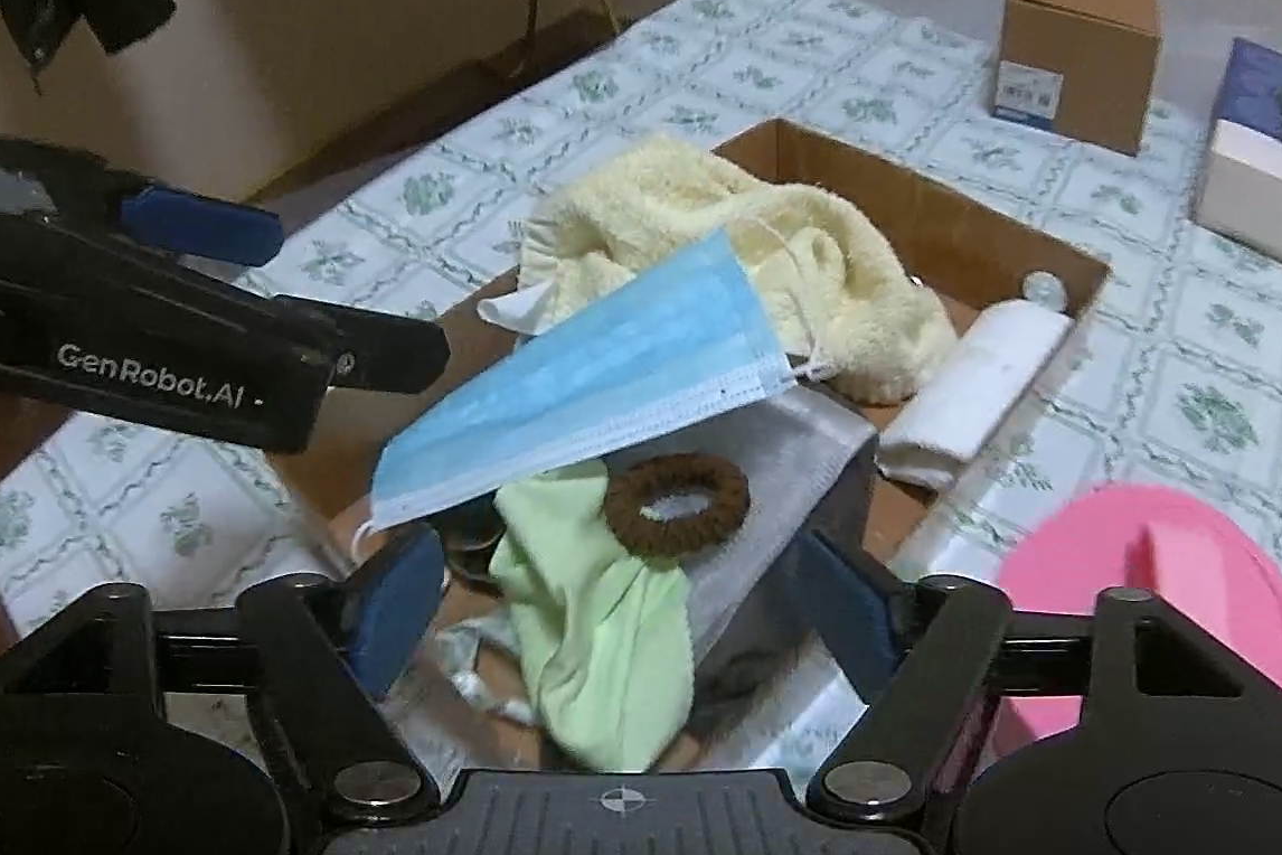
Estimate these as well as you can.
The real width of the brown scrunchie at pixel (657,478) is roughly 5.2cm.
Relative to the camera, the thin lime-green foam cloth sits at a depth of 26.9cm.
Depth-wise, of the box at pixel (1080,24) and the brown scrunchie at pixel (657,478), the nearer is the brown scrunchie.
